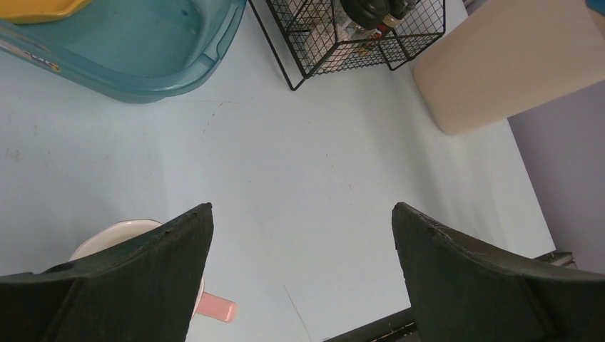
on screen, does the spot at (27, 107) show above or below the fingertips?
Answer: The spot at (27, 107) appears above the fingertips in the frame.
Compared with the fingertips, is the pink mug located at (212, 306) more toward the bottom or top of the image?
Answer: The pink mug located at (212, 306) is closer to the bottom edge than the fingertips.
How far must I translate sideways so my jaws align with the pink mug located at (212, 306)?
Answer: Something like 6.6 cm left.
